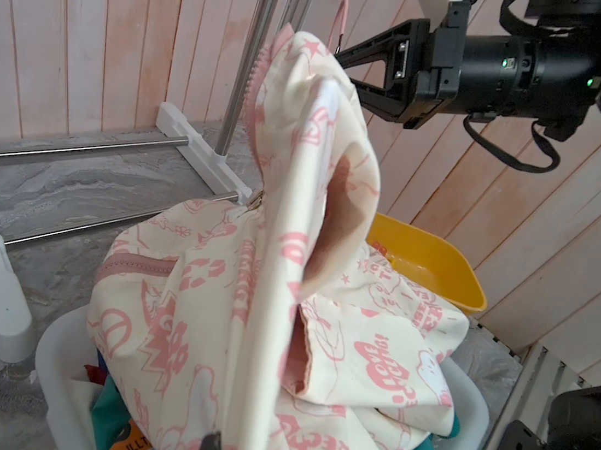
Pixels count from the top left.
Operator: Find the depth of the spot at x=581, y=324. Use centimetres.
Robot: About 69 cm from the camera.
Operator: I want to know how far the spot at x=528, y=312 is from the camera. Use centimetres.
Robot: I'd say 73 cm.
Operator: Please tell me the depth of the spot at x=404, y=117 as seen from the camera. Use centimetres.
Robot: Depth: 32 cm.
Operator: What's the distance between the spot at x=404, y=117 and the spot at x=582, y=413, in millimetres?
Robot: It comes to 319 mm.
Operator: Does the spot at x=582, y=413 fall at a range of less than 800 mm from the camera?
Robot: yes
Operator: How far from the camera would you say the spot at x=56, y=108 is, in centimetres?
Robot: 56 cm from the camera.
